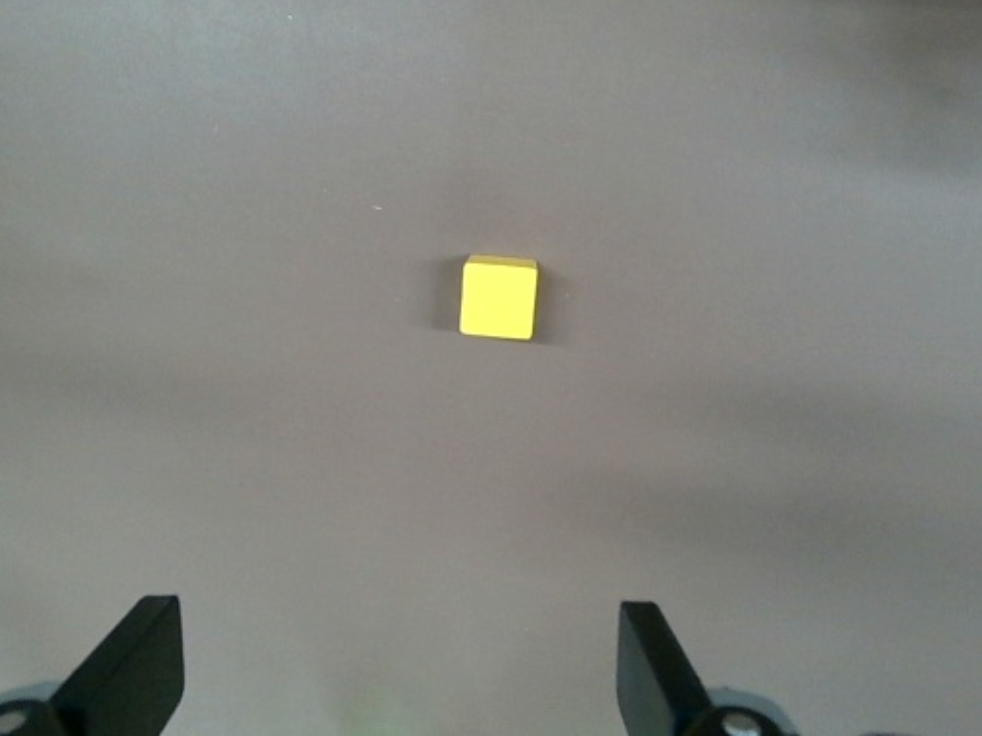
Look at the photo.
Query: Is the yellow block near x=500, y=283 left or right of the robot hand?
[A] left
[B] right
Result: B
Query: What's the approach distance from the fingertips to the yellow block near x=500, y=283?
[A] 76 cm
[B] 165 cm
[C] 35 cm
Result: C
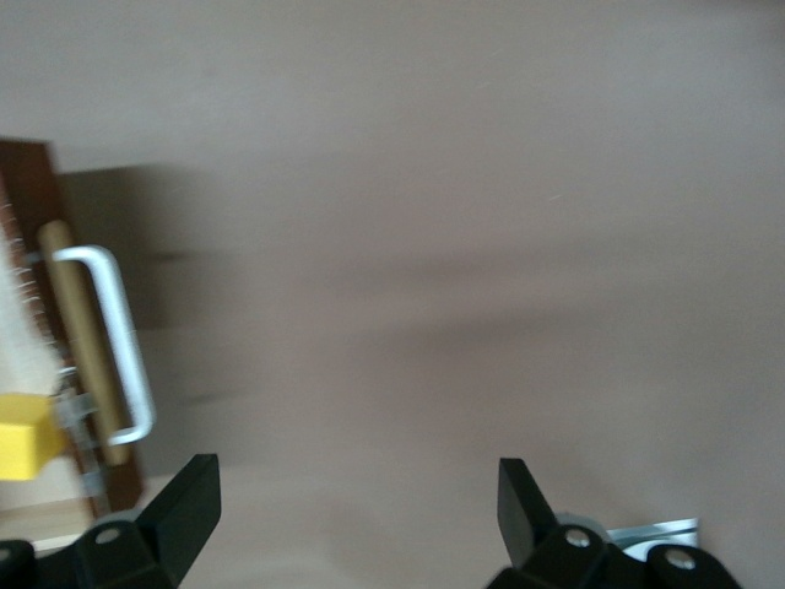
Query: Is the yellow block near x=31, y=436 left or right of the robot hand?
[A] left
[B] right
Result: A
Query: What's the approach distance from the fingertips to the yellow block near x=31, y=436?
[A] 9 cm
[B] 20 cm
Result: B
